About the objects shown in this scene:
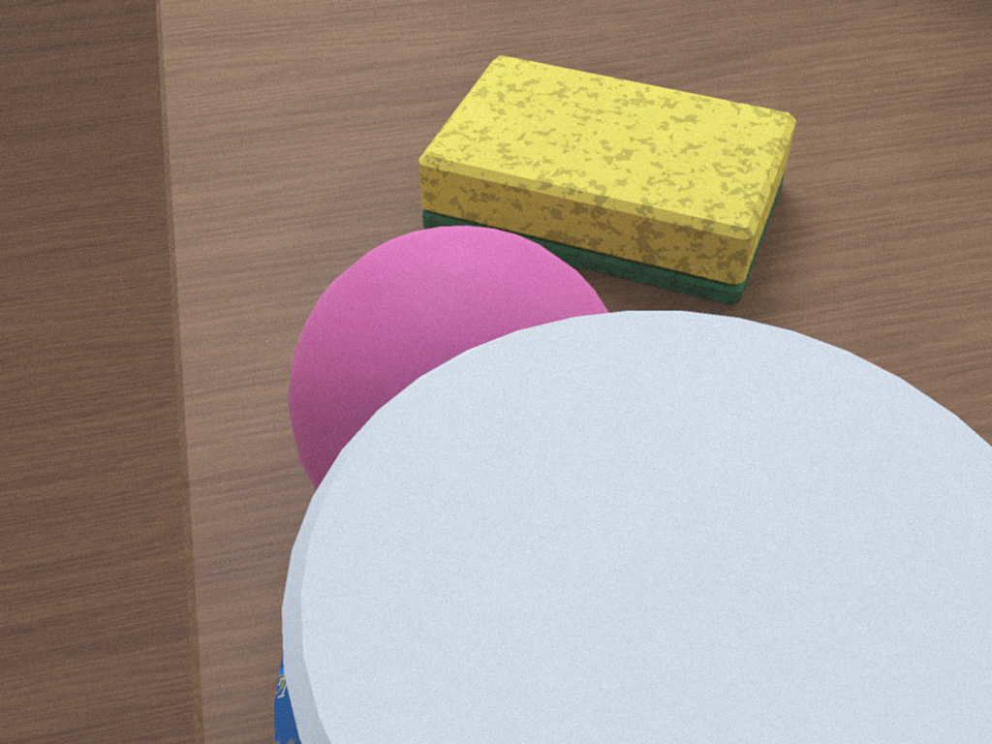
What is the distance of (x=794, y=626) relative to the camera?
10.2cm

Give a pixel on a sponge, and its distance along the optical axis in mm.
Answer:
(612, 174), 289 mm

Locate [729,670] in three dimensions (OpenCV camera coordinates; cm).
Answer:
(2.0, 2.6, 9.9)

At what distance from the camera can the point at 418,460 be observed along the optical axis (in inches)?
4.56

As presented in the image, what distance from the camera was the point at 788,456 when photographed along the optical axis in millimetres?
116

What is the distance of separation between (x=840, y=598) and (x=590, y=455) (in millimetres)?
28

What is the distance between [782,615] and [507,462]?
0.03 meters

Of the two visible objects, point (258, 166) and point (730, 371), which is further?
point (258, 166)

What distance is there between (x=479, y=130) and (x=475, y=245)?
0.11m

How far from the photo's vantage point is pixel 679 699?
0.319 feet

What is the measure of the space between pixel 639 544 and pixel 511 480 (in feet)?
0.05

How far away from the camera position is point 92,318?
1301 millimetres

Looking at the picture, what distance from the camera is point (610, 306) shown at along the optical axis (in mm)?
290

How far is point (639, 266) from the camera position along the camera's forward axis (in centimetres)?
29.3

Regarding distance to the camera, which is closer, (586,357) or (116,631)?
(586,357)

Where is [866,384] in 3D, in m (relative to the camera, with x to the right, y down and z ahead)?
(0.040, 0.001, 0.123)

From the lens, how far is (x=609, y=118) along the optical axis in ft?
1.01

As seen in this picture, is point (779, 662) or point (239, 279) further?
point (239, 279)
